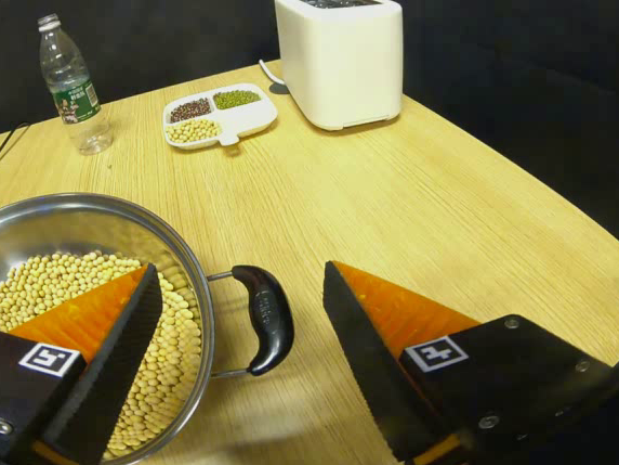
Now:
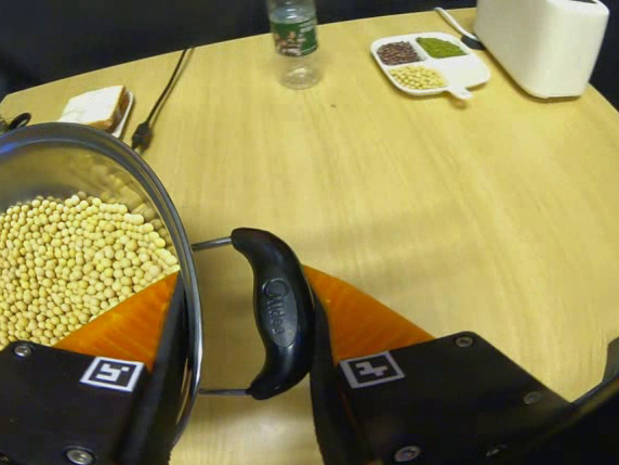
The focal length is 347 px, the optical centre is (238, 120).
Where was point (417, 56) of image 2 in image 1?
[207, 111]
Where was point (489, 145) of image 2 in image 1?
[255, 190]
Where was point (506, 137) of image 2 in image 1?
[282, 178]
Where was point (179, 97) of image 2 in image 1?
[1, 166]
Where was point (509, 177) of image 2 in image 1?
[270, 223]
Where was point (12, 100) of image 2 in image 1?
out of view
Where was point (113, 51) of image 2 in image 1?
out of view
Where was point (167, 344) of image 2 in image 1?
on the gripper
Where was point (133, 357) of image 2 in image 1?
on the gripper
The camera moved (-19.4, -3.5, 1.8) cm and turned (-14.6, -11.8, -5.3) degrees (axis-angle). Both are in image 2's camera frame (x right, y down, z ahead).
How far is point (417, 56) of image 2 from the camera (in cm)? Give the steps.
Same point in image 1: (207, 111)
Lens distortion: too large to triangulate
Estimated depth ≈ 43.8 cm
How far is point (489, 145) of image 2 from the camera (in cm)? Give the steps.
Same point in image 1: (255, 190)
Lens distortion: too large to triangulate
Estimated depth ≈ 30.6 cm
